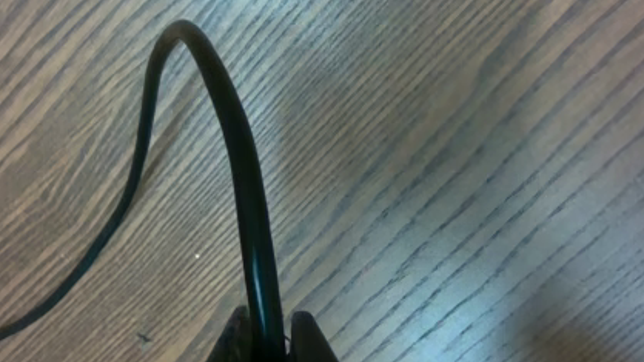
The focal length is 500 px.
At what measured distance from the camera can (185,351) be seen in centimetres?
23.3

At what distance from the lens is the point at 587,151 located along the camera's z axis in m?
0.202

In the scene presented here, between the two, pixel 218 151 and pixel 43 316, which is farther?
pixel 43 316

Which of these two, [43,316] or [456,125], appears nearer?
[456,125]

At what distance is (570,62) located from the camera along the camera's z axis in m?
0.192

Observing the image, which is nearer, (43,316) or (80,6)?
(80,6)

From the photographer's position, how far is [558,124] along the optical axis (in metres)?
0.199

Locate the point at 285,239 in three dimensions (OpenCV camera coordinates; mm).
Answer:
(-16, 25, 216)

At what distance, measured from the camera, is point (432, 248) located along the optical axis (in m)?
0.215

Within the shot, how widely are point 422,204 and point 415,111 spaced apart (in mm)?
38

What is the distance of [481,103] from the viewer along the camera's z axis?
0.198 metres

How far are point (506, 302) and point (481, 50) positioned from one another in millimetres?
106

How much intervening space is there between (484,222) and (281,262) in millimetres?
87

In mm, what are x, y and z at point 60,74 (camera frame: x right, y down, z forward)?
(-110, -44, 199)

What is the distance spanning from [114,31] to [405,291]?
0.163 m

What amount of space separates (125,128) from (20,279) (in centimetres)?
9.2

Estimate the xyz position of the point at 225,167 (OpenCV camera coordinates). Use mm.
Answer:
(-41, -6, 208)

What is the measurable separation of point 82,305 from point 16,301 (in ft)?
0.109

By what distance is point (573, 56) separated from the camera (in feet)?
0.629

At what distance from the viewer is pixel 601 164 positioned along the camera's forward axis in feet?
0.665

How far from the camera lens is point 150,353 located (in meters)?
0.234
